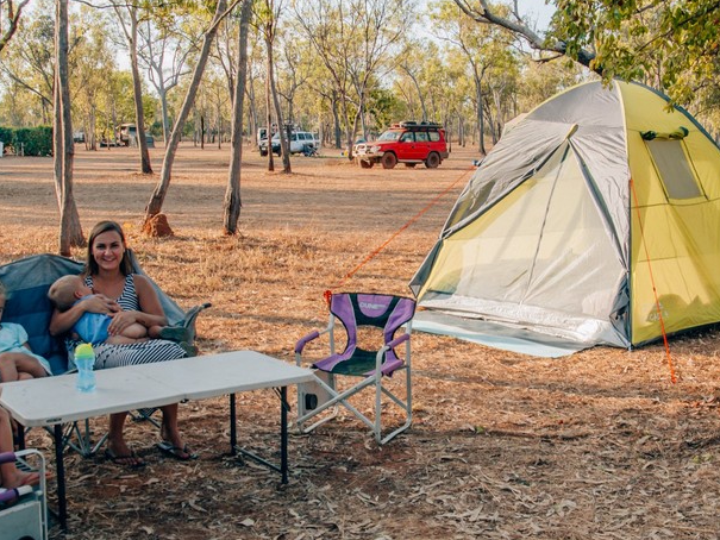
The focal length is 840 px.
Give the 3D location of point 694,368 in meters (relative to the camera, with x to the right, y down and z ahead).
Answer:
(2.49, 0.73, 6.05)

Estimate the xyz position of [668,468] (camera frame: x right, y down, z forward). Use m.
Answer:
(1.64, 1.06, 4.33)

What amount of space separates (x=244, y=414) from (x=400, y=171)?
2808cm

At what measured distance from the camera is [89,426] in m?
4.85

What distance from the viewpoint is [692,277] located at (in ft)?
22.8

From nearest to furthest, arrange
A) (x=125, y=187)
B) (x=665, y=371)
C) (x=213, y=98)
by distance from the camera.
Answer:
(x=665, y=371)
(x=125, y=187)
(x=213, y=98)

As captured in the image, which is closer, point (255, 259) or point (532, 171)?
point (532, 171)

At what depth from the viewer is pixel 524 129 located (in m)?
7.80

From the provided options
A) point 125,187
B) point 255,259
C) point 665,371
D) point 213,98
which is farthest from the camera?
point 213,98

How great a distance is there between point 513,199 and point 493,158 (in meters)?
0.46

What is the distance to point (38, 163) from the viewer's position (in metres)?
37.3

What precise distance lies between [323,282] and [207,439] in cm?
461

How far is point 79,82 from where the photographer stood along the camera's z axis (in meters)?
51.3

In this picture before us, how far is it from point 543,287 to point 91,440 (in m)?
4.10

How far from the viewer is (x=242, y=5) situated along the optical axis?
39.0 ft

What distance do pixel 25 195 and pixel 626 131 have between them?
16184 mm

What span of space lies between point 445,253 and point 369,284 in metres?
1.32

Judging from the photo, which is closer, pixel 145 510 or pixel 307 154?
pixel 145 510

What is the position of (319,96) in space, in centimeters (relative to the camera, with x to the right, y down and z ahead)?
(-268, -1175, 5772)

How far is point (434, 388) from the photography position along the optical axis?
18.8ft

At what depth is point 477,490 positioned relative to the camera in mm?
4099

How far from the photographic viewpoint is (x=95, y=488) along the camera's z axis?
13.6 feet

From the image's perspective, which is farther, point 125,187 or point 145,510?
point 125,187
